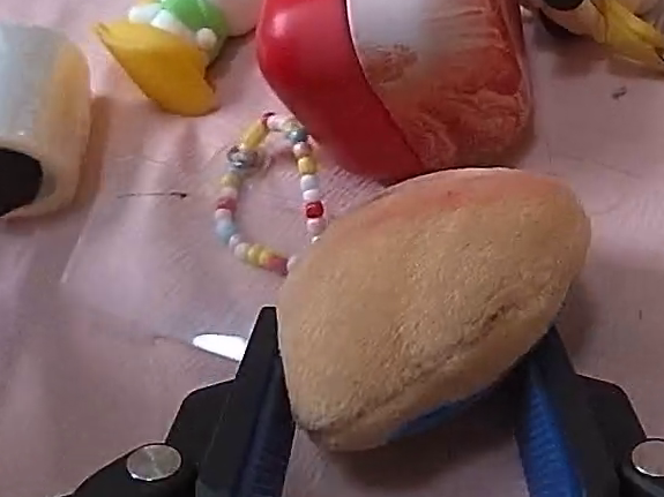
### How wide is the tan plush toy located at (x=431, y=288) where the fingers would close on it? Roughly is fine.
approximately 33 millimetres

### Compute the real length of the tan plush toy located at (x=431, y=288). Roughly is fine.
approximately 50 millimetres

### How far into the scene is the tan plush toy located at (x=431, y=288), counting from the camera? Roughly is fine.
approximately 96 millimetres

